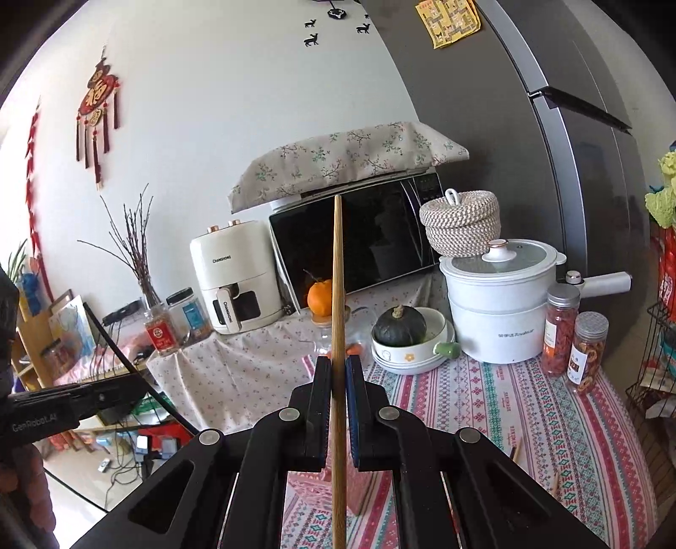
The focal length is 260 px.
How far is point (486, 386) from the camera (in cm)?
36.5
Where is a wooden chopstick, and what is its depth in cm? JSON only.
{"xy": [339, 454], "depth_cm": 10.6}
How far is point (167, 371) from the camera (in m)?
0.643
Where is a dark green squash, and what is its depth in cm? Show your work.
Position in the image: (400, 327)
Endpoints: (374, 326), (426, 326)
Size in the image = 426 - 374 = 52 px
Physical size ≈ 9.9 cm
Distance = focal length * physical size / size in the image = 260 * 9.9 / 52 = 49.5 cm
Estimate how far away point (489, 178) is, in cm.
60.3
